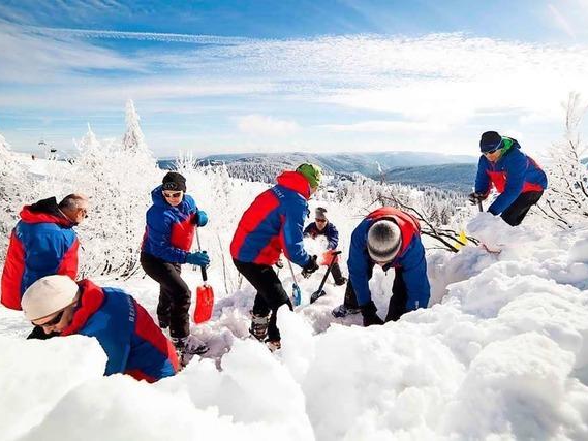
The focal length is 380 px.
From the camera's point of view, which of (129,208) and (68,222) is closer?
(68,222)

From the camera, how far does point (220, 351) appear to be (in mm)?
4760

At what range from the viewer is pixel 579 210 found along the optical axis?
34.2 feet

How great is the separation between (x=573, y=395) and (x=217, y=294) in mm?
7136

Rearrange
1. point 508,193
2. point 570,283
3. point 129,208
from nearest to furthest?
1. point 570,283
2. point 508,193
3. point 129,208

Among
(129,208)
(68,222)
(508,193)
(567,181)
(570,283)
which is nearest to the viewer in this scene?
(570,283)

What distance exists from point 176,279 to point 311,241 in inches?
140

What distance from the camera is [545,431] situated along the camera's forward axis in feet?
4.08

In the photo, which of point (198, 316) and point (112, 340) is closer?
point (112, 340)

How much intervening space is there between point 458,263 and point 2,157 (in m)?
22.9

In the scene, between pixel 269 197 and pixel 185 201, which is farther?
pixel 185 201

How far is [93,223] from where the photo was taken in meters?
17.7

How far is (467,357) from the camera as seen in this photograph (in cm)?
178

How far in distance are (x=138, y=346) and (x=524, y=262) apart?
115 inches

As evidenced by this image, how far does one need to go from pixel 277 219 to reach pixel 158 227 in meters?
1.52

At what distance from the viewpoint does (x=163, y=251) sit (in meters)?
4.67

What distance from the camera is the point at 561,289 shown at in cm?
220

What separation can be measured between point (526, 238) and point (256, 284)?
119 inches

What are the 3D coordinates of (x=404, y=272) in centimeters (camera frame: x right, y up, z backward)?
(105, -49, -361)

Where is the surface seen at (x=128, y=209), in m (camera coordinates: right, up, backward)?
(-8.03, 0.55, -18.78)

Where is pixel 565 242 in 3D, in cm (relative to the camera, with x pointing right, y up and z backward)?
(265, -21, -367)

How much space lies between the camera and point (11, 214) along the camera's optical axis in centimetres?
1904

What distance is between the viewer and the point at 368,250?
3.47m
